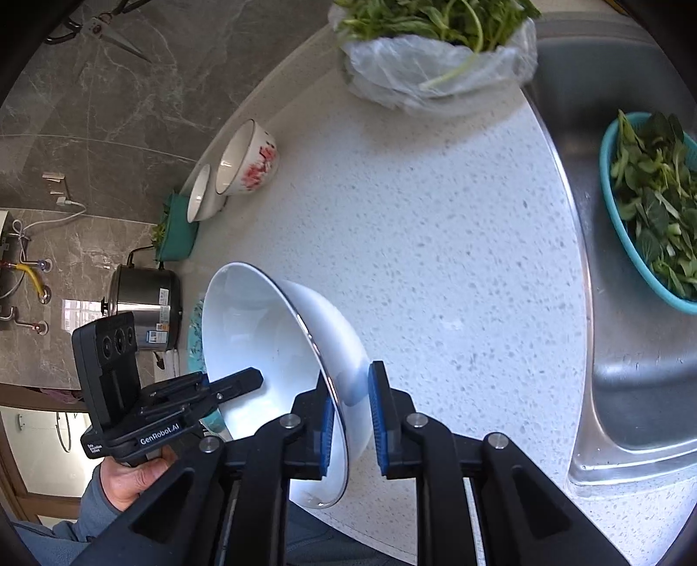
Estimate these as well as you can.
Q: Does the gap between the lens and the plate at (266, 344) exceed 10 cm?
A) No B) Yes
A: B) Yes
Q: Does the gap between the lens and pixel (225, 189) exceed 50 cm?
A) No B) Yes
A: A) No
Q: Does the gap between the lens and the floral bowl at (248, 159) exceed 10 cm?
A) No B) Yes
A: B) Yes
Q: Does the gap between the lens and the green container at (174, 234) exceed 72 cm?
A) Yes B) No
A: B) No
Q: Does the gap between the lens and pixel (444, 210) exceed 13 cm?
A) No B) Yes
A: B) Yes
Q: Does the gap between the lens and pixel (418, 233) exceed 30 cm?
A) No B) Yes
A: A) No
